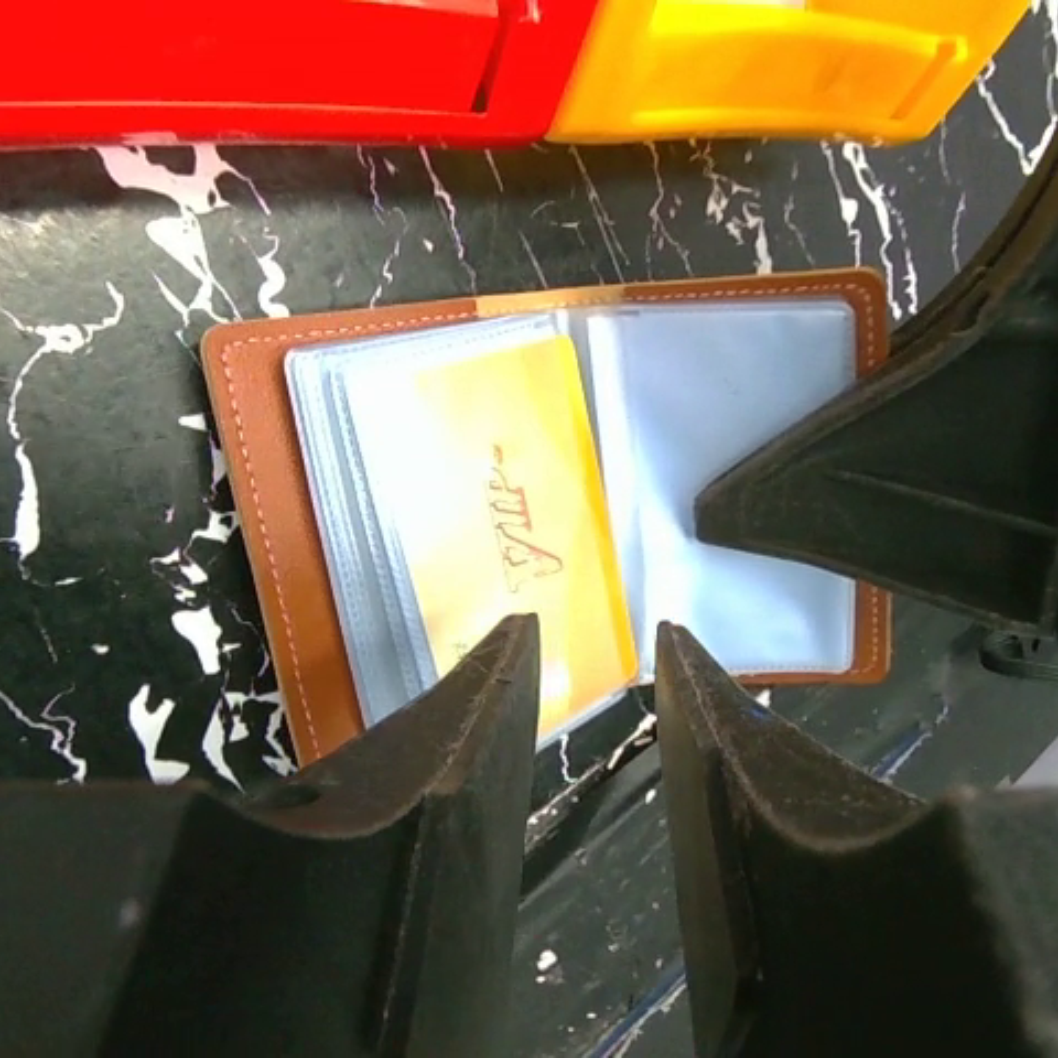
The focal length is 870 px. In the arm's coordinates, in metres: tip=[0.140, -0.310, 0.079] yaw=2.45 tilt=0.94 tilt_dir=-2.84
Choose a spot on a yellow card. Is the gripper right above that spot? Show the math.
Yellow card: pixel (501, 512)
Going straight down, the gripper lands at: (465, 597)
Offset right in the image ≈ 0.010 m
Offset up in the image ≈ 0.018 m
Image right, in the arm's axes = (cos(yaw), sin(yaw)) = (cos(2.45), sin(2.45)) = (-0.770, 0.638)
Image up, in the arm's axes = (-sin(yaw), cos(yaw)) = (-0.638, -0.770)
Move = offset right × image right + offset up × image up = 0.010 × (-0.770, 0.638) + 0.018 × (-0.638, -0.770) = (-0.019, -0.007) m
Goal = tip + move = (0.140, -0.310) + (-0.019, -0.007) = (0.121, -0.317) m
Length of the move = √((-0.019)² + (-0.007)²) = 0.02025 m
Lined up (within 0.02 m)? 0.02025 ≥ 0.02, so no
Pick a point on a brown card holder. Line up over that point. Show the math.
Brown card holder: pixel (241, 353)
Going straight down, the gripper lands at: (465, 597)
Offset right in the image ≈ -0.044 m
Offset up in the image ≈ 0.051 m
Image right, in the arm's axes = (cos(yaw), sin(yaw)) = (cos(2.45), sin(2.45)) = (-0.770, 0.638)
Image up, in the arm's axes = (-sin(yaw), cos(yaw)) = (-0.638, -0.770)
Move = offset right × image right + offset up × image up = -0.044 × (-0.770, 0.638) + 0.051 × (-0.638, -0.770) = (0.001, -0.067) m
Goal = tip + move = (0.140, -0.310) + (0.001, -0.067) = (0.141, -0.377) m
Length of the move = √(0.001² + (-0.067)²) = 0.067 m
Already lined up (within 0.02 m)? 0.067 ≥ 0.02, so no
